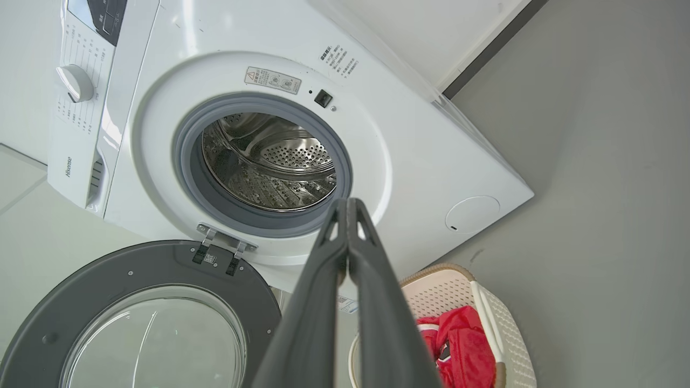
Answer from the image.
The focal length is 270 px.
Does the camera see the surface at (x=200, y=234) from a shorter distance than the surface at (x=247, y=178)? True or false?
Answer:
true
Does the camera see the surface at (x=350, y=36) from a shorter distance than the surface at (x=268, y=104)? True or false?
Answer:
true
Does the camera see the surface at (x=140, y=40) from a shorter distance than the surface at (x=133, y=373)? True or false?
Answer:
true
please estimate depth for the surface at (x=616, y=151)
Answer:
That's 18.6 inches.
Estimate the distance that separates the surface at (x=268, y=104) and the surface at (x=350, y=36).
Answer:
roughly 6.5 inches
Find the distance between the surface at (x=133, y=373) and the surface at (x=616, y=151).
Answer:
38.0 inches
